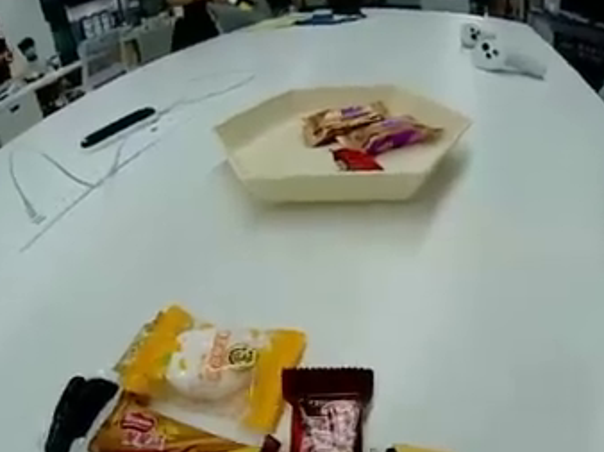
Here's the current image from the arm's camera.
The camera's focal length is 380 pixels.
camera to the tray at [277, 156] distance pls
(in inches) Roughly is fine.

13 in.

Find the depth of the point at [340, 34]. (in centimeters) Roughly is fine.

93 cm.

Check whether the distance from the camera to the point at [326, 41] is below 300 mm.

No.

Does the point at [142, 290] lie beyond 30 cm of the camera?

No.

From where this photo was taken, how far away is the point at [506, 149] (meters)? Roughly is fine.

0.31 m.

